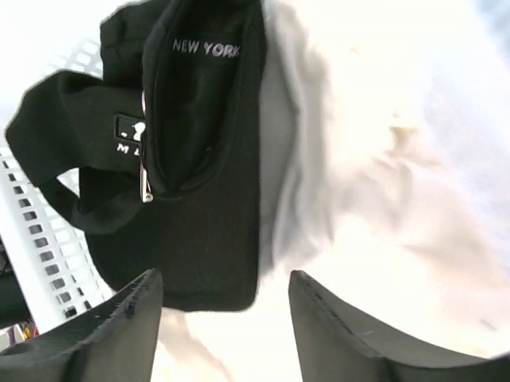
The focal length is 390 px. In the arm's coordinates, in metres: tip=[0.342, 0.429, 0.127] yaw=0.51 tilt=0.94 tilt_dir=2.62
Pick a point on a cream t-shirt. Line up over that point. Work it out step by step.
Cream t-shirt: at (380, 191)
Going straight down, the gripper lands at: (299, 241)
Gap right in the image ≈ 0.042 m
Gap up in the image ≈ 0.027 m
Image right, in the arm's axes = (cos(yaw), sin(yaw)) = (cos(0.51), sin(0.51)) = (0.873, 0.488)
Image up, in the arm's axes = (-sin(yaw), cos(yaw)) = (-0.488, 0.873)
Move = gap right * image right + gap up * image up = 0.042 * (0.873, 0.488) + 0.027 * (-0.488, 0.873) = (0.023, 0.044) m
Goal = tip + move = (0.342, 0.429) + (0.023, 0.044) = (0.365, 0.473) m
Distance to move = sqrt(0.023^2 + 0.044^2) = 0.050 m
Lined up to begin with (within 0.02 m)? 0.050 >= 0.02, so no
